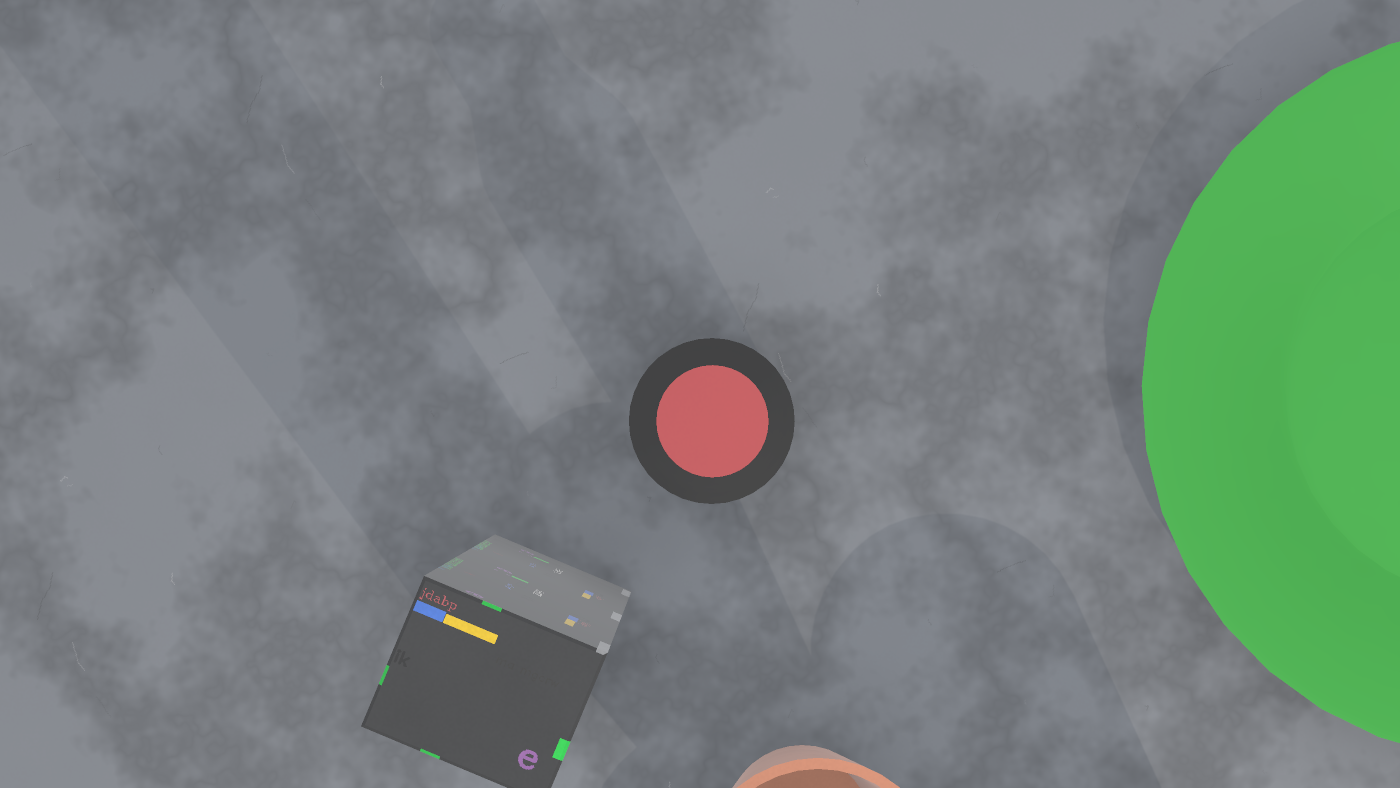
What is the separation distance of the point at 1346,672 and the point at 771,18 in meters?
0.269

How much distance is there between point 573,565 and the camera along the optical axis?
2.343ft

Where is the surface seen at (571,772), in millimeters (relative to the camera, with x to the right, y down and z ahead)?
(-40, 119, 714)

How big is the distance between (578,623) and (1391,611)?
283 mm

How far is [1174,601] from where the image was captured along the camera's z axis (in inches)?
28.12

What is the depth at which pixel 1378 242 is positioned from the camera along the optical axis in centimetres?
71.1

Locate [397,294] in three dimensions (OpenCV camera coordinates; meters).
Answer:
(-0.095, -0.031, 0.715)

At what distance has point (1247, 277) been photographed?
2.308ft

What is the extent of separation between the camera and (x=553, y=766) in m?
0.528

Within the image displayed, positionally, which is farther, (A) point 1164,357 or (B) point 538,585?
(A) point 1164,357

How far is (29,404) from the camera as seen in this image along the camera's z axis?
2.345 feet

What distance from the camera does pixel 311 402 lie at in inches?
28.14

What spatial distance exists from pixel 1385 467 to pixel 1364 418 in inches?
0.65

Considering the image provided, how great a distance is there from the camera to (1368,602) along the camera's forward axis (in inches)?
27.79

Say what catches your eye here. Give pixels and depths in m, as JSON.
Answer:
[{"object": "box", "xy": [498, 662], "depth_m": 0.528}]

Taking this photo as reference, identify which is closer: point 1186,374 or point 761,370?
point 761,370

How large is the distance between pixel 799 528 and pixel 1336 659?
0.556 ft
